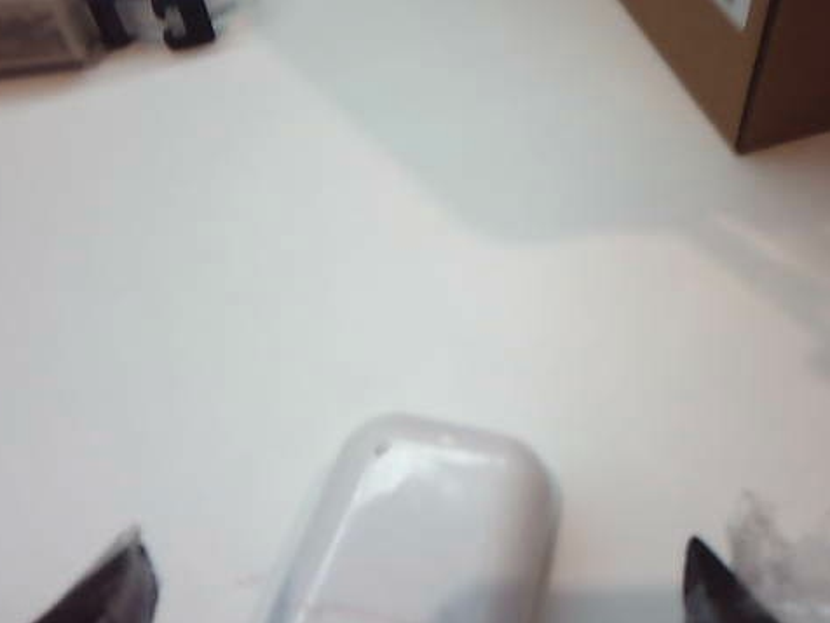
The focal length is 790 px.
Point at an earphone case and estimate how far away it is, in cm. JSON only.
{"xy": [415, 547], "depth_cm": 13.9}
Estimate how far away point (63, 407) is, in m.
0.185
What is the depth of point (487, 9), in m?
0.284
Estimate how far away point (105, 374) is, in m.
0.191
